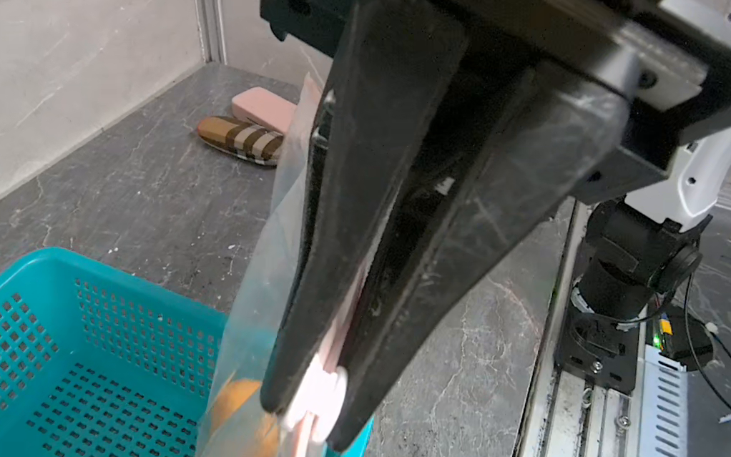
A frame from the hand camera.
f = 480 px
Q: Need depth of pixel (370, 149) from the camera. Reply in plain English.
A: The depth of pixel (370, 149) is 8.3 cm.
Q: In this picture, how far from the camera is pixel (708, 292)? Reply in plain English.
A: Along the camera's viewing axis, pixel (708, 292) is 60.4 cm out.
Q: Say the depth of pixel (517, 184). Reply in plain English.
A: The camera depth at pixel (517, 184) is 8.3 cm.
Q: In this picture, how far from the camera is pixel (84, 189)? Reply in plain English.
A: Seen from the camera, pixel (84, 189) lies at a depth of 63.8 cm.
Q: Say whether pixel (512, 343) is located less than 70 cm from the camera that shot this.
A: yes
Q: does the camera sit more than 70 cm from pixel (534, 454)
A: no
